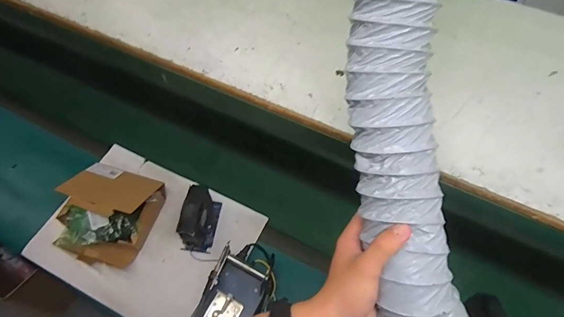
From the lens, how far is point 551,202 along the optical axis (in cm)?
41.2

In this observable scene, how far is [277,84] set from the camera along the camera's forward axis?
1.653 feet

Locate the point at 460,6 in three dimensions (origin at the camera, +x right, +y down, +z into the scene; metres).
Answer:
(0.308, -0.263, 0.607)

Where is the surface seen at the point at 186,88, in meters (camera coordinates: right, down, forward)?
(-0.281, -0.204, 1.017)

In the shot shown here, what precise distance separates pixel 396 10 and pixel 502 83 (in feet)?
1.00

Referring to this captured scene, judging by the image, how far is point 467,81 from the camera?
515mm

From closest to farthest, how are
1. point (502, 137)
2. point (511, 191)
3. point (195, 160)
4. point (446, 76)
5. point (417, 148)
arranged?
point (417, 148)
point (511, 191)
point (502, 137)
point (446, 76)
point (195, 160)

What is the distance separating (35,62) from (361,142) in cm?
131.0

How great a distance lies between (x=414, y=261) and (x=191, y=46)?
439mm

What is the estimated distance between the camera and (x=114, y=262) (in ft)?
2.76

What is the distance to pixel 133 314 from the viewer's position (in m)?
0.83

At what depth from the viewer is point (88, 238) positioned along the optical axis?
0.82 m

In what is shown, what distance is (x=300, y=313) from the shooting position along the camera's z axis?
35.5 centimetres

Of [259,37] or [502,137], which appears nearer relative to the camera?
[502,137]

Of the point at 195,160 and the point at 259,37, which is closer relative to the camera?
the point at 259,37

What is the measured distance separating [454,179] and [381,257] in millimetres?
170

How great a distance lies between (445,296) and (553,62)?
0.43 m

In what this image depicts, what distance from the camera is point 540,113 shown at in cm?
48.3

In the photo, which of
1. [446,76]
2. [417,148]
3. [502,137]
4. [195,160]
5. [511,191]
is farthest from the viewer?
[195,160]

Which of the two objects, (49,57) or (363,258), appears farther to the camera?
(49,57)

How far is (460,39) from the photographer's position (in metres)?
0.56

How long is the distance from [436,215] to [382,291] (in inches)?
3.56

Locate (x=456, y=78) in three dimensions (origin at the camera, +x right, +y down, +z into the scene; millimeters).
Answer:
(258, -118, 518)
